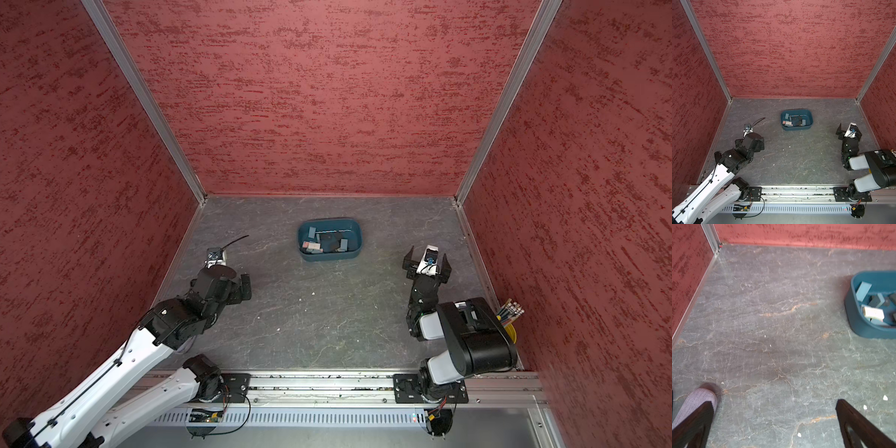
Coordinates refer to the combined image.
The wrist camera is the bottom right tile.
how far the grey fabric pouch at (x=699, y=398) from the surface at (x=695, y=305) about 263 millimeters
The grey fabric pouch at (x=699, y=398) and the surface at (x=801, y=286): which of them is farther from the lens? the surface at (x=801, y=286)
The surface at (x=674, y=365) from the surface at (x=879, y=399), distance? about 470 millimeters
does the camera sit more than 100 millimeters from the surface at (x=841, y=366)
Yes or no? yes
The surface at (x=841, y=366) to the surface at (x=801, y=286), how far? about 248 millimeters
What is the distance between the camera and the surface at (x=685, y=259)? about 392 millimeters
